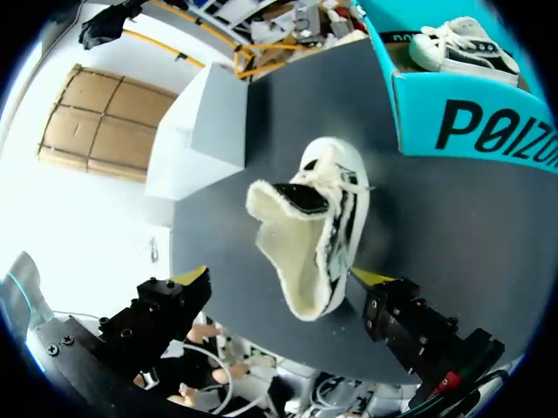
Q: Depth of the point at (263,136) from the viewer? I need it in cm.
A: About 38.9 cm from the camera.
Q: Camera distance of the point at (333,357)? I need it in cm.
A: About 22.3 cm from the camera.
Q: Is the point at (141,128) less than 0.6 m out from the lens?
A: No
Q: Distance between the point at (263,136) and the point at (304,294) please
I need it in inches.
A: ~12.8 in
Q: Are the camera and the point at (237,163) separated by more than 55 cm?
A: No
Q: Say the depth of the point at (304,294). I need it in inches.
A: The camera is 9.3 in from the point at (304,294).
